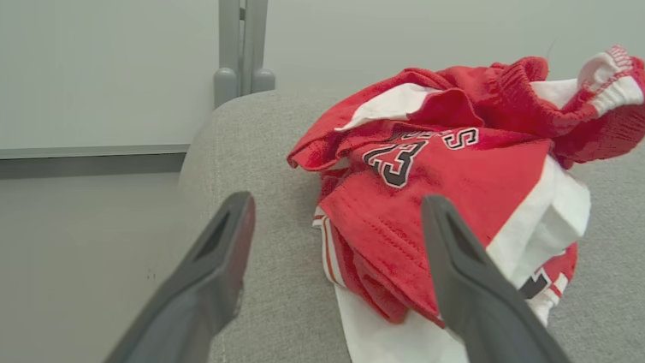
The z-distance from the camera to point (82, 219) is 70.2cm.
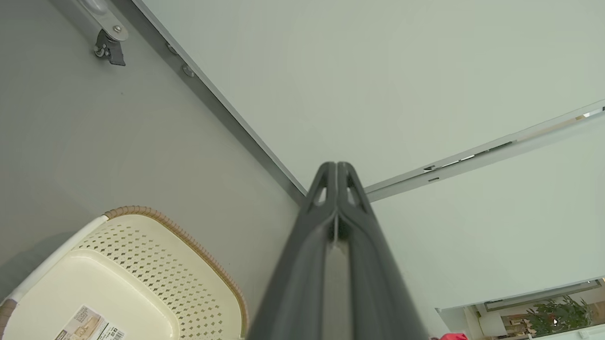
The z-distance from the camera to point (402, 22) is 57.3cm.
